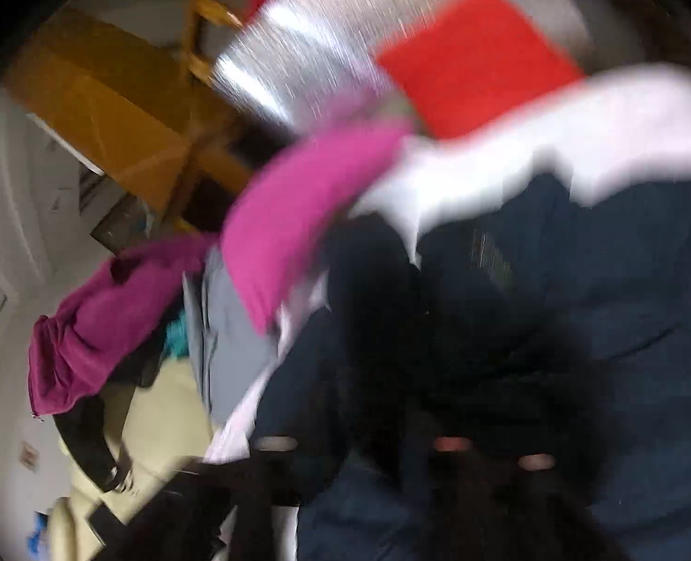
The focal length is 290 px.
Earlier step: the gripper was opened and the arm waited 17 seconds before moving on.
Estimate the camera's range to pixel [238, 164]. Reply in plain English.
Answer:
It's about 0.759 m away.
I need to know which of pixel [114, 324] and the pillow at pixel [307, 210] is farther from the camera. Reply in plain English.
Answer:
Pixel [114, 324] is more distant.
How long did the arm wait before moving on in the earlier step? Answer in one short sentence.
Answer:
The arm waited 17 seconds before moving on.
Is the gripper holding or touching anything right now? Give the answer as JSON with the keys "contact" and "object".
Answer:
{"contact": "unclear", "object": "possibly the dark navy fabric in front of it"}
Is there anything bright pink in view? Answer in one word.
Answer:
Yes
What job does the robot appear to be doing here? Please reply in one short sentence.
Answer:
It seems to be handling or tidying a dark piece of clothing laid out on a bed.
